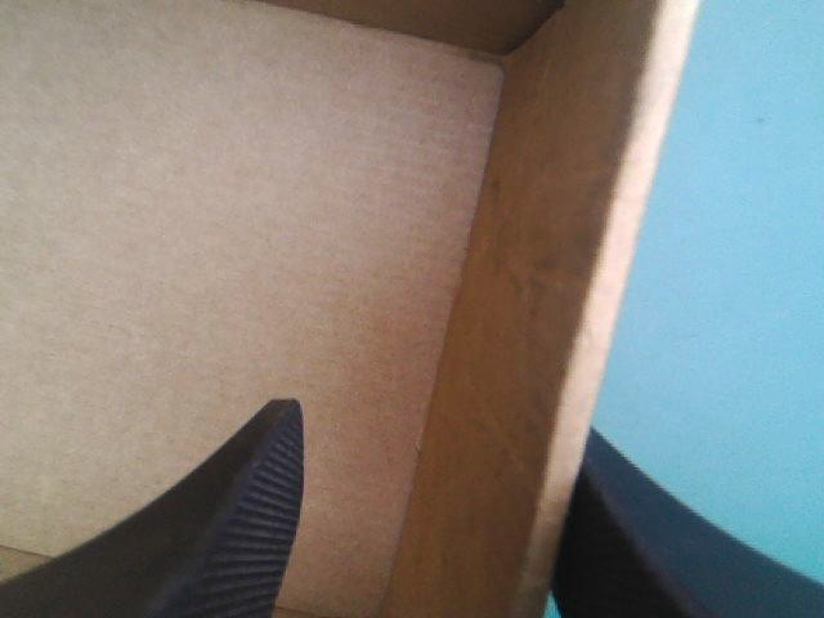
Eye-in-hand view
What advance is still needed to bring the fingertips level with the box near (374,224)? 7.7 centimetres
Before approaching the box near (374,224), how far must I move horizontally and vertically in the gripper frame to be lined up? left by 1.2 centimetres, then up by 2.2 centimetres
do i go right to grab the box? no
